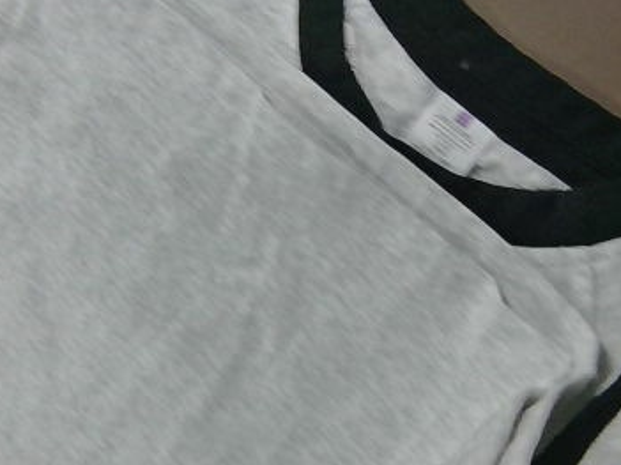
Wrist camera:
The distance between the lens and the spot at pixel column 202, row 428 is 0.331 m.
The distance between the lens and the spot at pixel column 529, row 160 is 0.284 m.
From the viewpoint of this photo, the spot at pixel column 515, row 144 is 0.286 m away.
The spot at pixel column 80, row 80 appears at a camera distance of 0.346 m.
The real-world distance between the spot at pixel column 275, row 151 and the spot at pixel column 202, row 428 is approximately 0.113 m.
